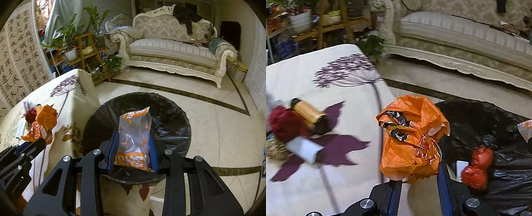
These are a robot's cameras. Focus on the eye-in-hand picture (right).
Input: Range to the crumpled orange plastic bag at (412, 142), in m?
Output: 0.107 meters.
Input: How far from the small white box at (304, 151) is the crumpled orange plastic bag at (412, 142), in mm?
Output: 117 millimeters.
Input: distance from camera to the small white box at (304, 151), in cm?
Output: 15.8 centimeters.
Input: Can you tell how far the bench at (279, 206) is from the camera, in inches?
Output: 4.6 inches.
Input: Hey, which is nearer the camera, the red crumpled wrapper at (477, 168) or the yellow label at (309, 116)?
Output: The yellow label.
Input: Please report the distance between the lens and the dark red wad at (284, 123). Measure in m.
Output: 0.154 meters.
